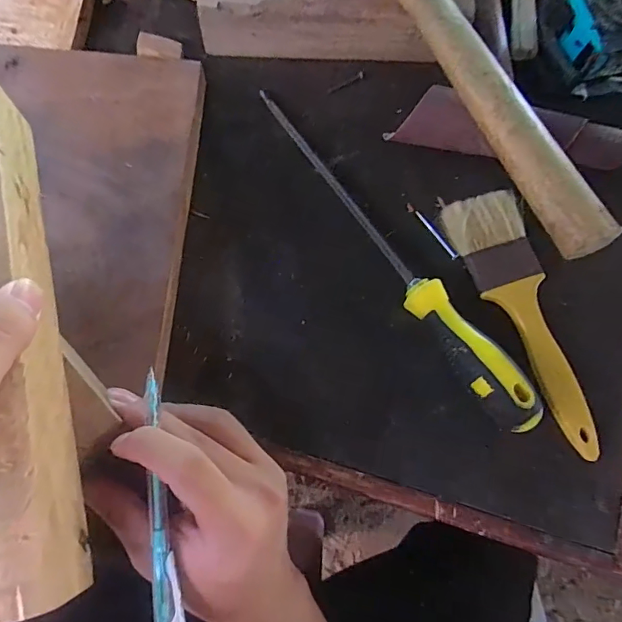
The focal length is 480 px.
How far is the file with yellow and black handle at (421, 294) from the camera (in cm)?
31.1
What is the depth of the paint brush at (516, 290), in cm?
31.0
